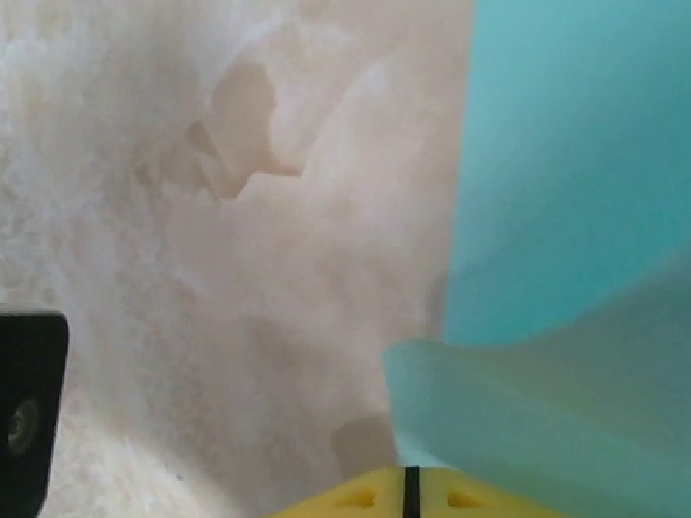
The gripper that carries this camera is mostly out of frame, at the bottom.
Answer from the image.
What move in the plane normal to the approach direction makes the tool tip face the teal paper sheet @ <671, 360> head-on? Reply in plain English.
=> Relative to where the gripper currently aims, the teal paper sheet @ <671, 360> lies 33mm to the right and 27mm up.
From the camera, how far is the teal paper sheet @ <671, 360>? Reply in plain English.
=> In camera coordinates, the teal paper sheet @ <671, 360> has a depth of 80mm.
